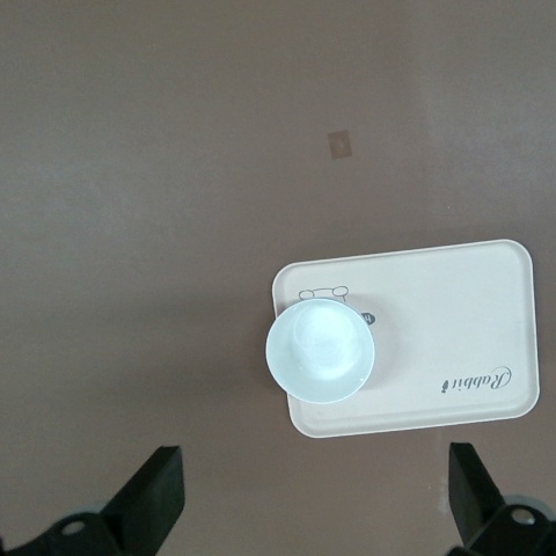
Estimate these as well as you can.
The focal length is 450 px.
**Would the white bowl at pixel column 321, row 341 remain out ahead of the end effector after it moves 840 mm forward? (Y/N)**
N

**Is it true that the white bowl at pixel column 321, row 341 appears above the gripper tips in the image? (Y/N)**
Y

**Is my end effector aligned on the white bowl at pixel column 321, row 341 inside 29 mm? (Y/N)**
N

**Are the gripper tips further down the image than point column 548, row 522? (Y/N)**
N

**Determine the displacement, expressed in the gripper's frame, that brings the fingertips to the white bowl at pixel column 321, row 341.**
20 mm left, 38 mm down, 362 mm forward

